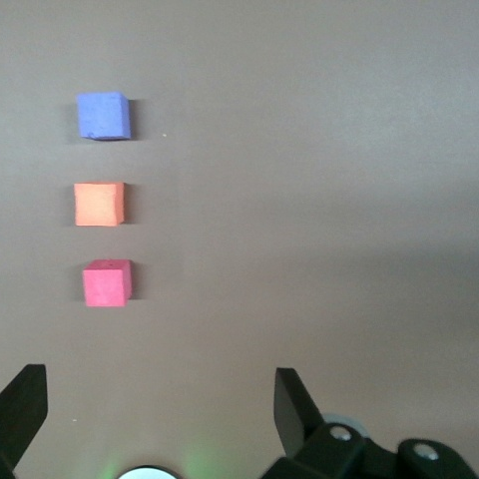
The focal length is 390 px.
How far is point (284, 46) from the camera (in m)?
0.56
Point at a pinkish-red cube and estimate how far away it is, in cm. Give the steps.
Pixel: (108, 283)
Endpoints: (107, 259), (107, 306)
Span in the image = 306 - 259 = 47 px
True span ≈ 7.4 cm
Distance from the camera = focal length × true span / span in the image = 390 × 7.4 / 47 = 61.4 cm
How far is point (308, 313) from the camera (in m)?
0.64
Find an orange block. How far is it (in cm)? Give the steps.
Pixel: (99, 206)
Endpoints: (99, 182), (99, 226)
Span in the image = 226 - 182 = 44 px
True span ≈ 6.3 cm
Distance from the camera = focal length × true span / span in the image = 390 × 6.3 / 44 = 55.8 cm
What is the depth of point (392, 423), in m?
0.67
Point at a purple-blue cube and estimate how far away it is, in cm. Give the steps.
Pixel: (104, 115)
Endpoints: (78, 117), (130, 114)
Span in the image = √((130 - 78)² + (117 - 114)²) = 52 px
True span ≈ 7.4 cm
Distance from the camera = focal length × true span / span in the image = 390 × 7.4 / 52 = 55.5 cm
